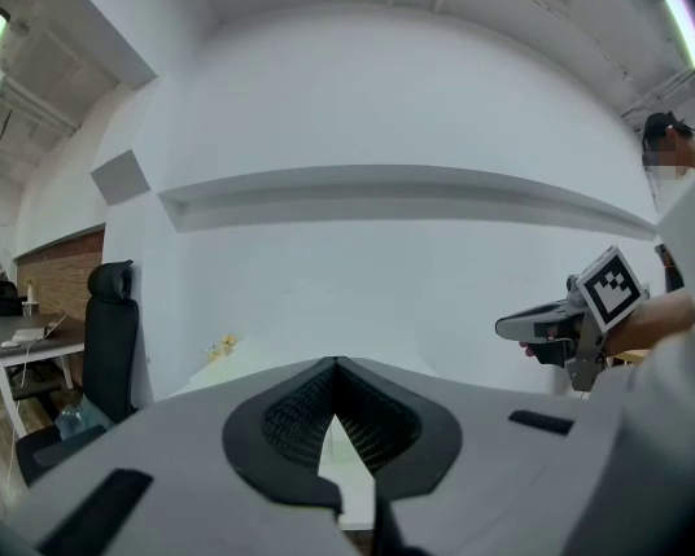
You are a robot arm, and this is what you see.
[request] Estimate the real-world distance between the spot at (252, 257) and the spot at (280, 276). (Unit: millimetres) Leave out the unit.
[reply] 155
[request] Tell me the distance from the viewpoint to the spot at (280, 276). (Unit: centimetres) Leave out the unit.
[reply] 77.1
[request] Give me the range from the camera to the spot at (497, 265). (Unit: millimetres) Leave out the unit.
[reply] 784
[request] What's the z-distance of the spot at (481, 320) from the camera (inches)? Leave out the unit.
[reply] 30.7
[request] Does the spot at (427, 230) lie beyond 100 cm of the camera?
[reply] no
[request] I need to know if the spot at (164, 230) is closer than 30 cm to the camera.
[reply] no
